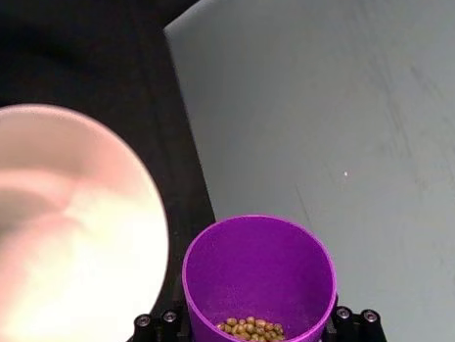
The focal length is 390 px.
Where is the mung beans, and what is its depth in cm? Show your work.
Position in the image: (251, 329)
Edge pixels: (223, 323), (284, 337)
Size in the image = sqrt((284 - 223)**2 + (337 - 323)**2) = 63 px
Real size ~ 2.6 cm
Distance = focal length * real size / size in the image = 390 * 2.6 / 63 = 16.1 cm
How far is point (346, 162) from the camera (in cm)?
63.5
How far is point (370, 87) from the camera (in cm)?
61.5
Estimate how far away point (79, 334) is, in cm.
20.5
